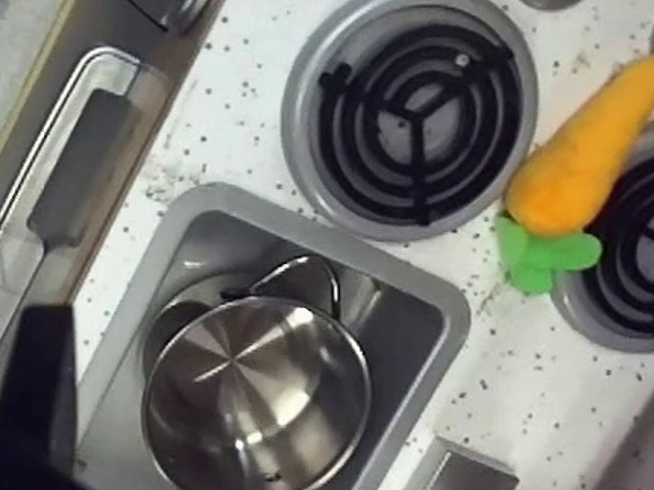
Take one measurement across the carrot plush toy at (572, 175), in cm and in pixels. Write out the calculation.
Real size ≈ 12.3 cm
Edges: (524, 292), (614, 77)
Apparent size = √((614 − 524)² + (292 − 77)²) = 233 px
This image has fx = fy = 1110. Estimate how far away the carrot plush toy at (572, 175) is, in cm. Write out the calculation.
Distance = focal length × real size ÷ apparent size = 1110 × 12.3 ÷ 233 = 58.6 cm
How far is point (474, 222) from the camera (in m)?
0.602
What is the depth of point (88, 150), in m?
0.678
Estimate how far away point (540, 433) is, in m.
0.653
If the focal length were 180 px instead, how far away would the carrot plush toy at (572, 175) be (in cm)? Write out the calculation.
Distance = focal length × real size ÷ apparent size = 180 × 12.3 ÷ 233 = 9.5 cm
